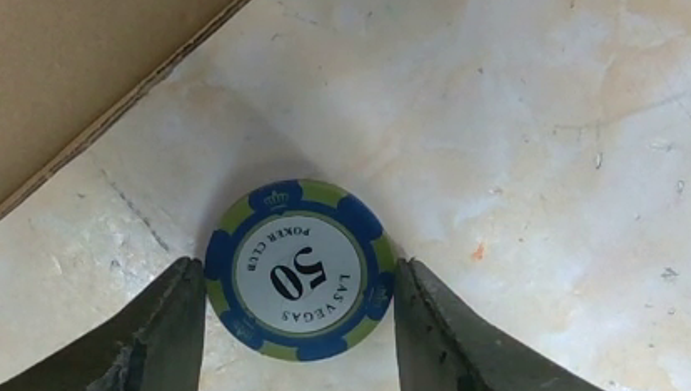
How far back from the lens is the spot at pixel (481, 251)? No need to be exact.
15cm
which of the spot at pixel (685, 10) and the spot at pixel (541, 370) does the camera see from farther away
the spot at pixel (685, 10)
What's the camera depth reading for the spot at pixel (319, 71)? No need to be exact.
14cm
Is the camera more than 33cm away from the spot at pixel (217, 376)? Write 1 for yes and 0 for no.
0
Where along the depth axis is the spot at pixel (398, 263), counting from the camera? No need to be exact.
15cm
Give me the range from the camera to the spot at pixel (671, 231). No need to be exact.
15cm
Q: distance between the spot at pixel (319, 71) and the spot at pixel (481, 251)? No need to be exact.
5cm
